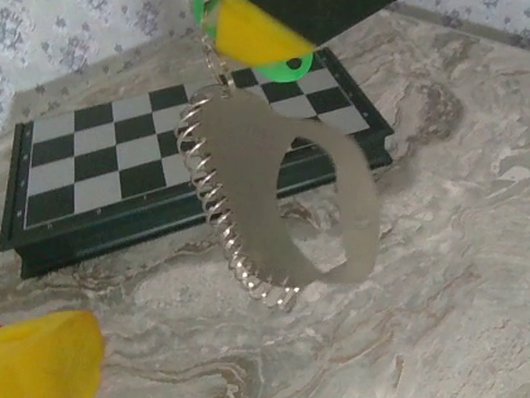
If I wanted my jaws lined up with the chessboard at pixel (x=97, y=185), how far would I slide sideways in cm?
22.6 to the left
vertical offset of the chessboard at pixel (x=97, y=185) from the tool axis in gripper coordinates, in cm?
14.7 down
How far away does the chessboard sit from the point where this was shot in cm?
44.8
